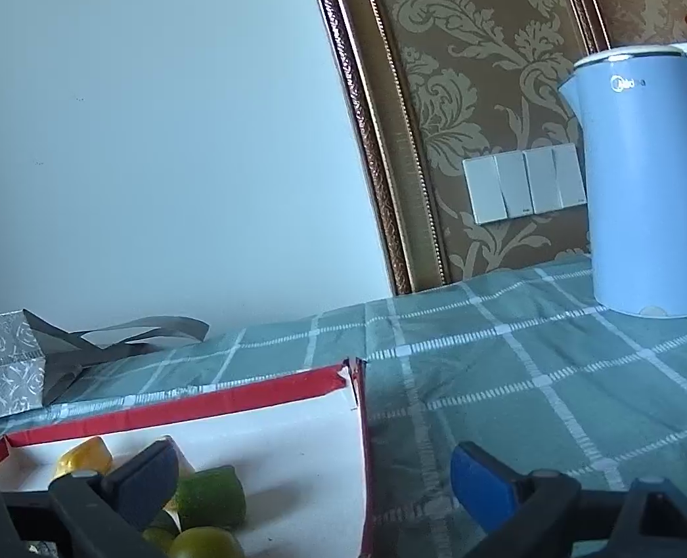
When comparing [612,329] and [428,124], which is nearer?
[612,329]

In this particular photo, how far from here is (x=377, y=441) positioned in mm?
289

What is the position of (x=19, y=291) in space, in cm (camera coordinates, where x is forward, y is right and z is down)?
(74.5, -58.2, 0.9)

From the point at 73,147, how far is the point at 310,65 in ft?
1.326

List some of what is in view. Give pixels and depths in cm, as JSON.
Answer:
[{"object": "blue kettle", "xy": [661, 180], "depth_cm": 33.7}, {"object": "green fruit", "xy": [207, 555], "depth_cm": 17.2}, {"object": "cucumber", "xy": [211, 495], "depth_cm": 21.3}]

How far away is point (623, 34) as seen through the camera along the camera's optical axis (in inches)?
24.77

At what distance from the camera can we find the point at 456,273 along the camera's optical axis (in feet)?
2.149

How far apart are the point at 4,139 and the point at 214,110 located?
40.4 cm

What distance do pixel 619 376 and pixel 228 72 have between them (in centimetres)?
63.9

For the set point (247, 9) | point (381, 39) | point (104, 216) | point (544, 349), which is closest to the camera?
point (544, 349)

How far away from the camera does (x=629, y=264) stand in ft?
1.216

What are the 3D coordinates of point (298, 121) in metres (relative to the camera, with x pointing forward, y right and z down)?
(0.684, -0.063, -0.229)

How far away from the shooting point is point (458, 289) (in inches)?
22.22

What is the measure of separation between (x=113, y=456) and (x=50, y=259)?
21.95 inches

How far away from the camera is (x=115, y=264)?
0.735 m

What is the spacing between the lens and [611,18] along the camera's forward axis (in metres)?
0.623

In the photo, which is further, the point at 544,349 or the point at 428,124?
the point at 428,124

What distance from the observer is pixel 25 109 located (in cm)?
68.4
